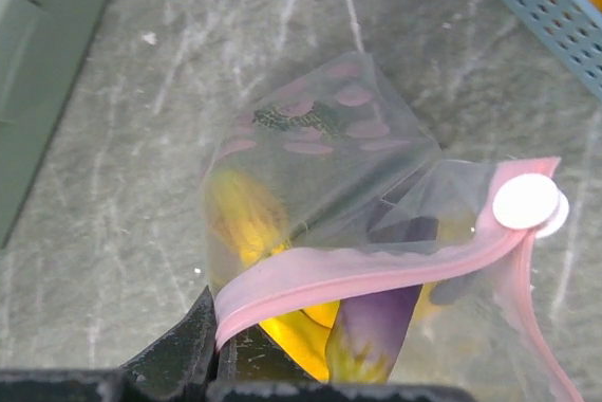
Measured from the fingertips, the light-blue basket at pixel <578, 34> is 32.1 cm away.
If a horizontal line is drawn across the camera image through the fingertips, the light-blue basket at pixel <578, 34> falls above it.
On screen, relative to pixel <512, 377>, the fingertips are higher.
